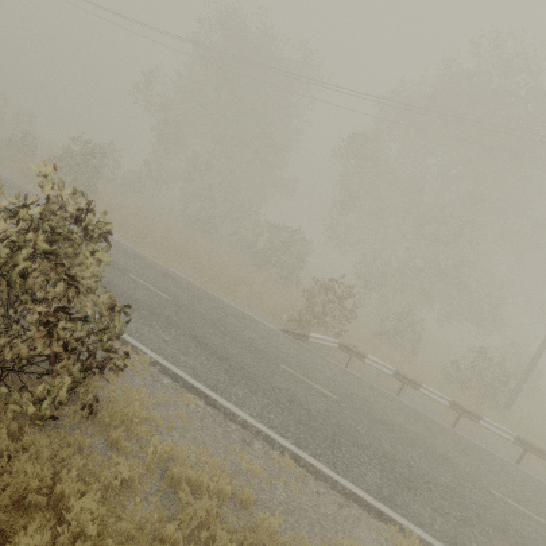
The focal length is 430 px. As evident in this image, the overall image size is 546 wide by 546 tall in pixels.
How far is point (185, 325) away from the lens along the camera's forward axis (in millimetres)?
12316

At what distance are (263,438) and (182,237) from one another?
18068mm

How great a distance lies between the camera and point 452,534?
9.04 metres

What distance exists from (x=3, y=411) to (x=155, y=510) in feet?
8.66

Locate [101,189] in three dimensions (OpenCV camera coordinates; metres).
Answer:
(-12.11, -5.91, 28.78)

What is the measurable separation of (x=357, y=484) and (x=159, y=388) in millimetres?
4399

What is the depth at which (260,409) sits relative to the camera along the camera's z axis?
998 centimetres

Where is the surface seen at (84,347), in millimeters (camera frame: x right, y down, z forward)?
(-2984, 1160, 6510)

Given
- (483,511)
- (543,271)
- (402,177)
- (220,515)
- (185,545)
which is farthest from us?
(543,271)

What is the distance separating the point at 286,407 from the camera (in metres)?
10.6

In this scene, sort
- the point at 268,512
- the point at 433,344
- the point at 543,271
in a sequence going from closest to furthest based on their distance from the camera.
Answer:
the point at 268,512 < the point at 433,344 < the point at 543,271

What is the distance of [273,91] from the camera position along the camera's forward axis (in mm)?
31258

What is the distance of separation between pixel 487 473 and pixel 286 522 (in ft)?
25.5

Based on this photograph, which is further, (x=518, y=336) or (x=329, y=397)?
(x=518, y=336)

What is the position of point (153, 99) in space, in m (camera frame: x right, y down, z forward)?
(-8.90, -12.84, 30.27)

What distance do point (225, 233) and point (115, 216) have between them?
13383 mm

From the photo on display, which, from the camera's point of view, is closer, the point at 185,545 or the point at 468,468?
the point at 185,545

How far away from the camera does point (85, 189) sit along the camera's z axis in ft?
77.7

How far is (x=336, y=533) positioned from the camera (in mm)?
7635

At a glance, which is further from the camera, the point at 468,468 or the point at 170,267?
the point at 170,267

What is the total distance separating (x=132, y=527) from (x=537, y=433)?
19439 millimetres

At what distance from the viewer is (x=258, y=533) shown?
6.49 metres
